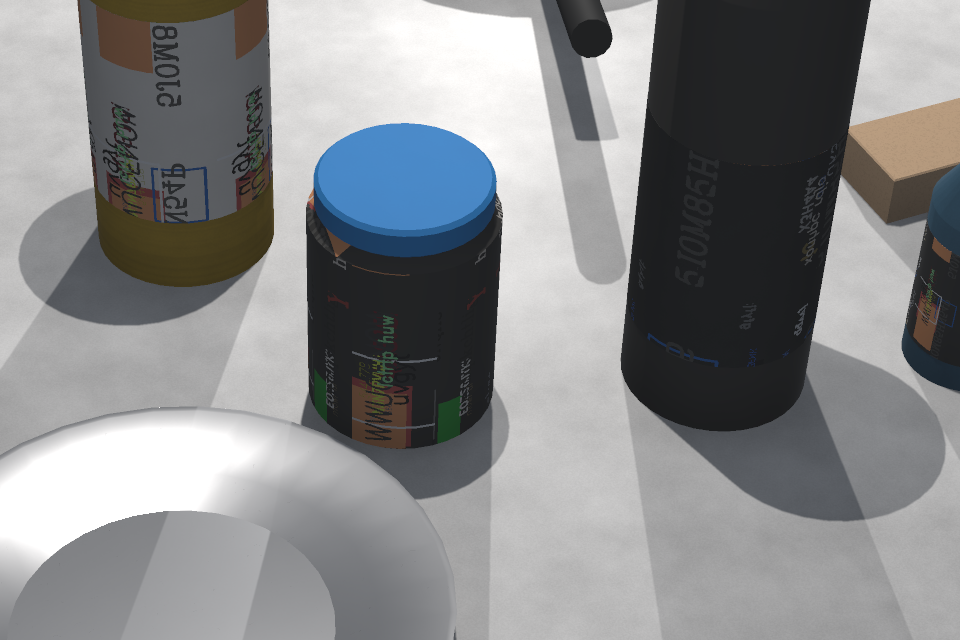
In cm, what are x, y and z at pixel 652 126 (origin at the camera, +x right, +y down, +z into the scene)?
(7.4, -8.3, 101.4)

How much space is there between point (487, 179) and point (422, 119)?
10.01 inches

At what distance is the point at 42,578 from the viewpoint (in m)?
1.001

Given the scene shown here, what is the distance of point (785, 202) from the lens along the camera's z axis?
3.293 ft

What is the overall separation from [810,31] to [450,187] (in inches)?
6.69

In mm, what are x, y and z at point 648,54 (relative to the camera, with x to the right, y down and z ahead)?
(94, -149, 1317)

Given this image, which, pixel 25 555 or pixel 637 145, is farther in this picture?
pixel 637 145

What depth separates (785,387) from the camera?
1087mm

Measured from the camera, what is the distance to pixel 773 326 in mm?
1052

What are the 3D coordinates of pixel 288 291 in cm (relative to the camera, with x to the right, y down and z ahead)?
(-9.4, -1.4, 115.3)

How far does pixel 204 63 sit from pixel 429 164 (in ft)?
0.406

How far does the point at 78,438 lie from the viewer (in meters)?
1.046

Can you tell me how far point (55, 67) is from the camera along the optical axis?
4.222ft

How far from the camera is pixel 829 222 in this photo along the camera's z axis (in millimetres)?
1039

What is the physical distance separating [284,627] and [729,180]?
0.265 metres

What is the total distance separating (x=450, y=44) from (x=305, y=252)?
0.199 m

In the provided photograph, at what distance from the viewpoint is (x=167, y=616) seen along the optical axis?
0.987 meters

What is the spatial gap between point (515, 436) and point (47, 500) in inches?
8.43

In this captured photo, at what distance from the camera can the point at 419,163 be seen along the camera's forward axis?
1023 millimetres

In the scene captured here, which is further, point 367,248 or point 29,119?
point 29,119
